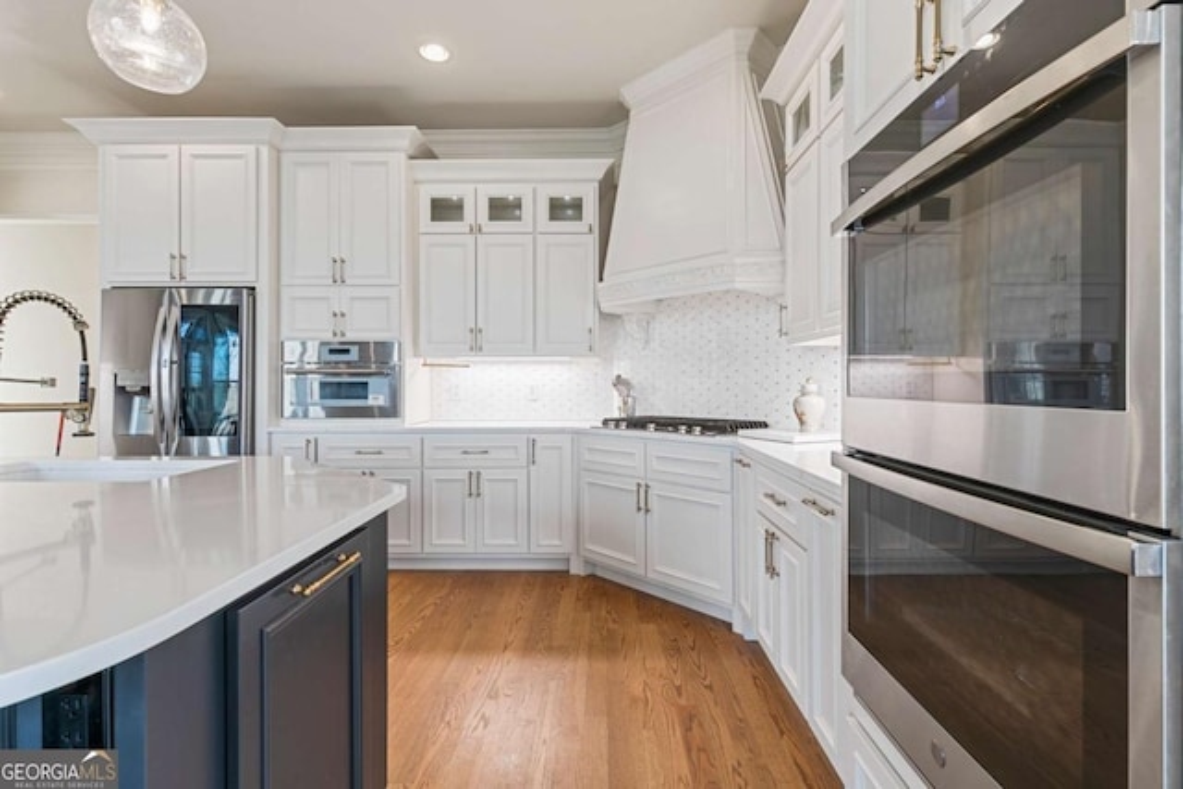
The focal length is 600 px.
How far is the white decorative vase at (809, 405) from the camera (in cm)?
270.1
